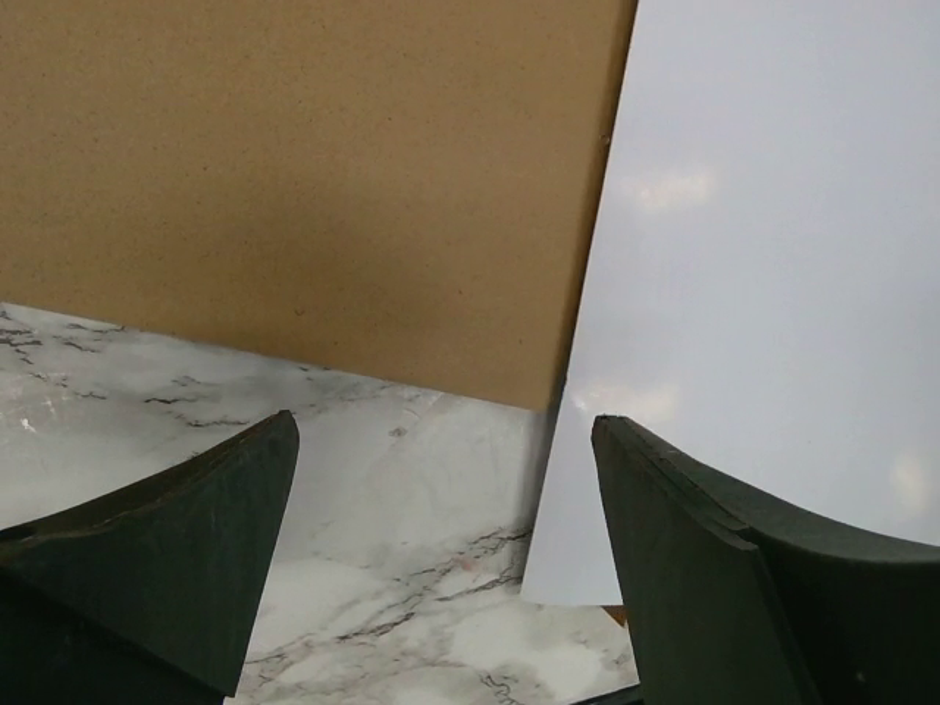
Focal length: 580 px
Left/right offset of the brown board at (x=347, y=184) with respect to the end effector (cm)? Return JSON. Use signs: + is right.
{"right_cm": -3.2}

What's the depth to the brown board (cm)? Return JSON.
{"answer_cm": 17.5}

